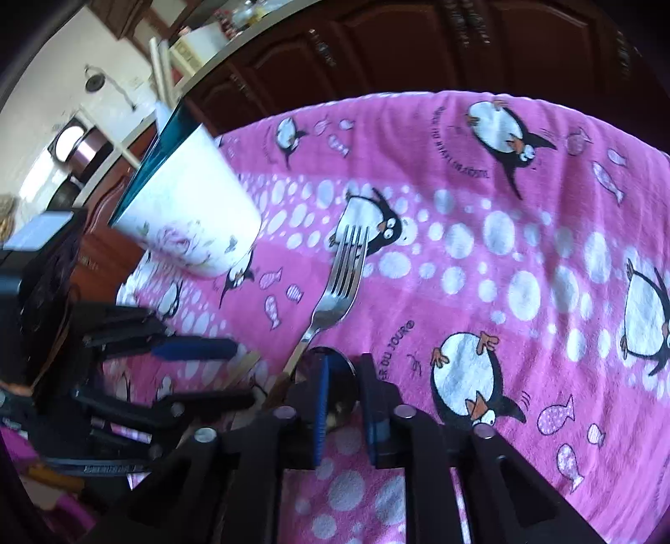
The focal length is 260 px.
Prompt: Estimate the distance from the camera to the white floral cup at (184, 213).
Response: 6.2 inches.

Prompt: What's the range from the camera to point (370, 191)?
Response: 6.7 inches.

Prompt: Depth to the metal spoon at (339, 393), please.
Response: 4.4 inches.

Prompt: Give me the depth of point (274, 413).
Response: 3.0 inches.

Prompt: From this vantage point, how far off is point (203, 137)?
Response: 6.0 inches.

Prompt: What's the camera's distance to point (553, 322)?
Response: 3.5 inches.

Prompt: How far into the scene is point (140, 447), counting from the camera?
Response: 3.0 inches.

